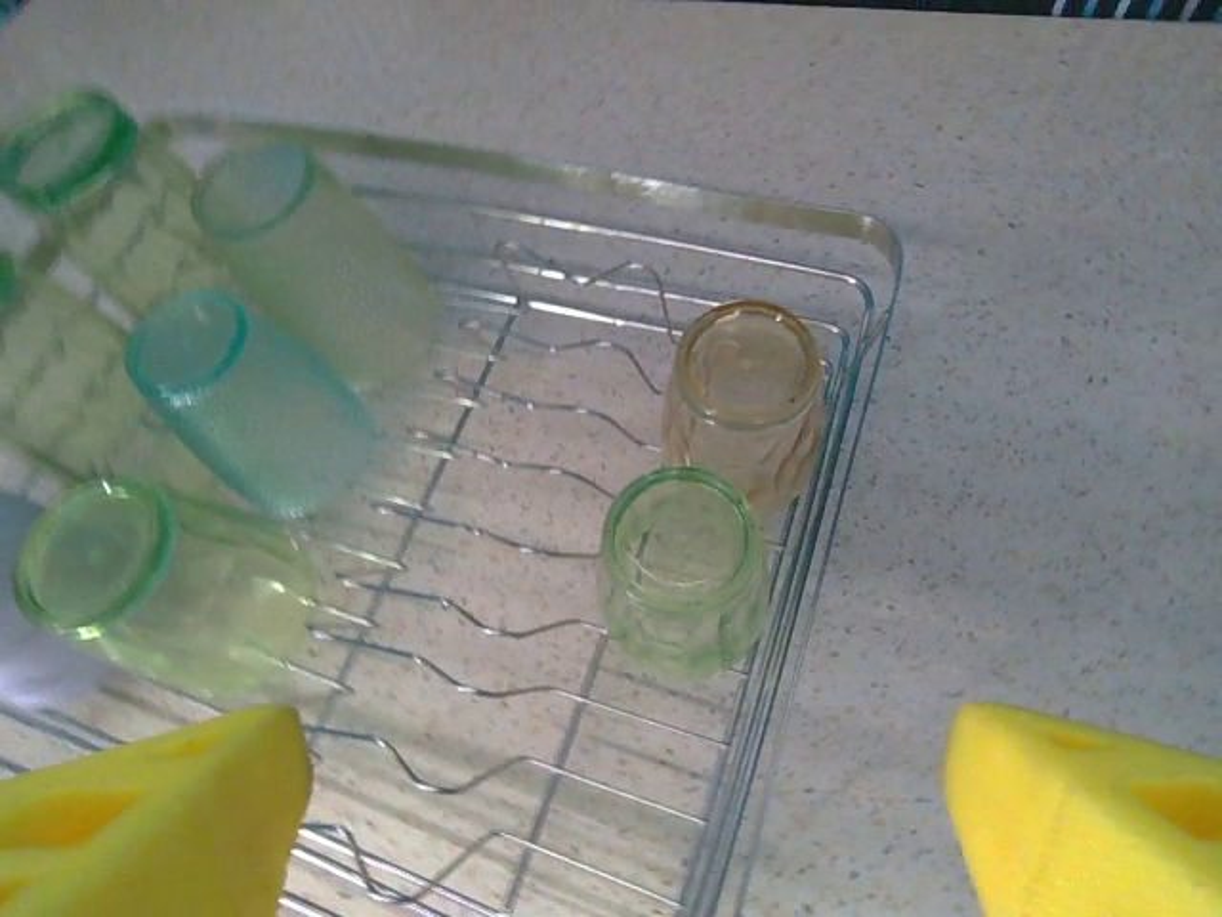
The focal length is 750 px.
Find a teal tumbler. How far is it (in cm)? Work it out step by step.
Pixel: (251, 392)
Edges: (159, 307), (342, 491)
Apparent size = √((342 - 159)² + (491 - 307)²) = 260 px
True size ≈ 11.3 cm
Distance from the camera = focal length × true size / apparent size = 750 × 11.3 / 260 = 32.6 cm
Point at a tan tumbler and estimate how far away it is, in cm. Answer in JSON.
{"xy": [745, 383], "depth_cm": 28.4}
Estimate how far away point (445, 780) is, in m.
0.34
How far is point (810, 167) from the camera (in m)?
0.46
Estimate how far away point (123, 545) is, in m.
0.28
